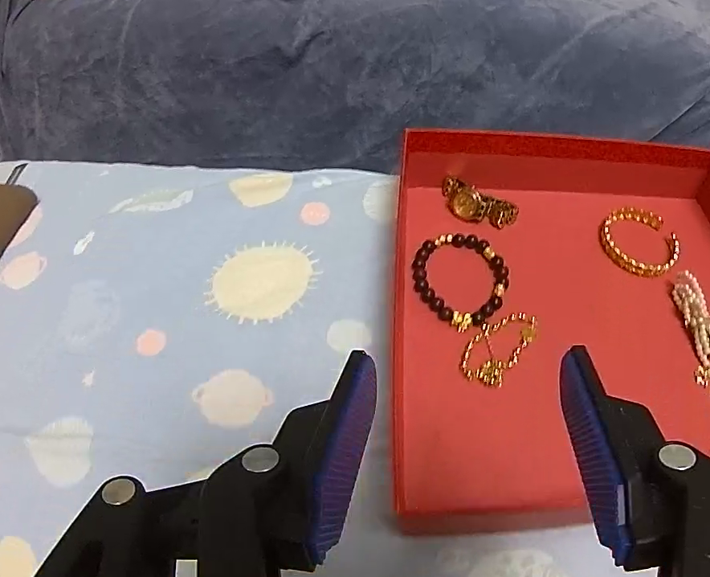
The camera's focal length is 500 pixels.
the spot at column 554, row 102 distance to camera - 65.3 cm
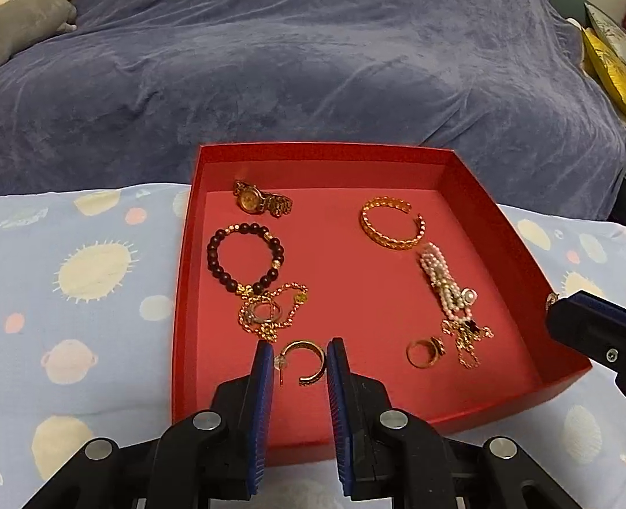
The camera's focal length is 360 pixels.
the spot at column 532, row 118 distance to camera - 72.0 cm
